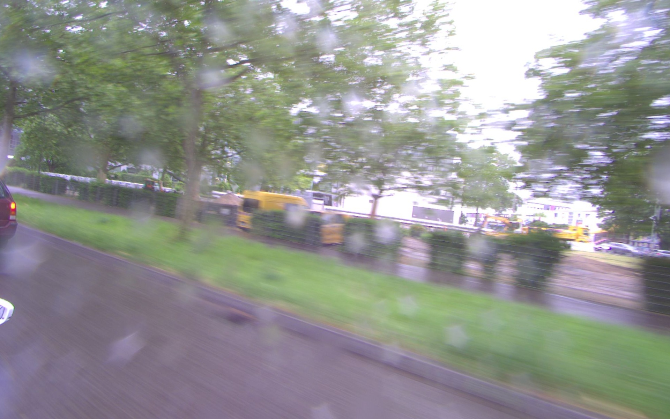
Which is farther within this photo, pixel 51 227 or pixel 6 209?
pixel 51 227

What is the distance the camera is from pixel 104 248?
7524 millimetres

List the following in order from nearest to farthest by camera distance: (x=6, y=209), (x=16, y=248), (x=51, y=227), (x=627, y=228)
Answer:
(x=6, y=209) → (x=16, y=248) → (x=51, y=227) → (x=627, y=228)

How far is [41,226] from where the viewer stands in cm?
939

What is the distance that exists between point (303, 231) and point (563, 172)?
11.1 metres

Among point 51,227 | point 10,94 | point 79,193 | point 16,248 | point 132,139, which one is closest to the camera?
point 16,248

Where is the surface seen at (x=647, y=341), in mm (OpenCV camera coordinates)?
(5558, 2106, 6160)

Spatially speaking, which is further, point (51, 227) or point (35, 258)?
point (51, 227)

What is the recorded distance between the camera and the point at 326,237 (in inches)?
741

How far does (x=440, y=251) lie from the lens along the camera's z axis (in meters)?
12.8

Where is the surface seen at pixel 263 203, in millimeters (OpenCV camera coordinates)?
(-4045, -827, 19004)

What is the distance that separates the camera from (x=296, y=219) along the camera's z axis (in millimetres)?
16304

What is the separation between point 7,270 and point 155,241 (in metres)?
3.80

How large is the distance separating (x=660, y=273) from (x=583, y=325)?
634 cm

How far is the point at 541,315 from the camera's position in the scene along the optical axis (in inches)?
269

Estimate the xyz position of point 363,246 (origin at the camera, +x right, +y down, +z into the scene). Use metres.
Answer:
(1.13, 1.12, 14.43)

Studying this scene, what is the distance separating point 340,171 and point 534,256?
13883 millimetres

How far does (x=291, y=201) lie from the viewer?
21.0m

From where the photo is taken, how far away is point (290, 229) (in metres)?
16.5

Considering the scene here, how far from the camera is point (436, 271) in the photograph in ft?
41.4

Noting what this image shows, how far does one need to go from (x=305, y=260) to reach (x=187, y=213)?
3416 mm

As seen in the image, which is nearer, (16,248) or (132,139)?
(16,248)

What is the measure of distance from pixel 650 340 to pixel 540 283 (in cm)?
582
